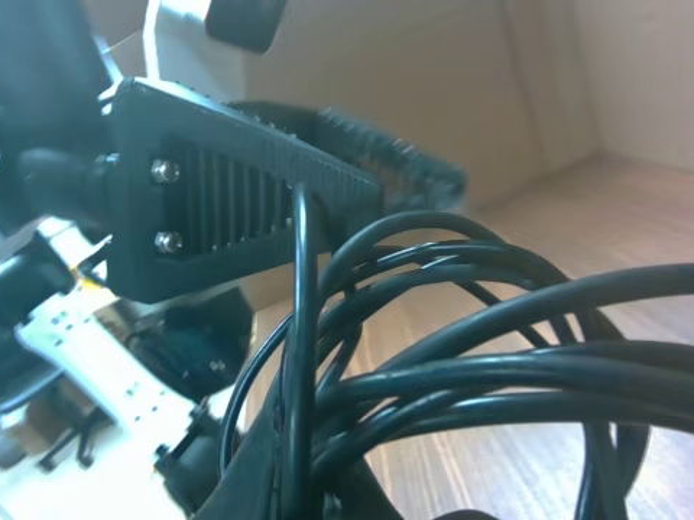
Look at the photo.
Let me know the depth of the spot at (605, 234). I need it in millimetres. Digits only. 736
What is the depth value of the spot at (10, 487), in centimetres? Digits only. 235.5
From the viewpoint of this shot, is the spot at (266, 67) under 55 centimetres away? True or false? False
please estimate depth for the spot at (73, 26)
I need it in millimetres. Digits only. 190
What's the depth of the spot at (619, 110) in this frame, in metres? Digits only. 0.853
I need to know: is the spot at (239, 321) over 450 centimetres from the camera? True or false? False
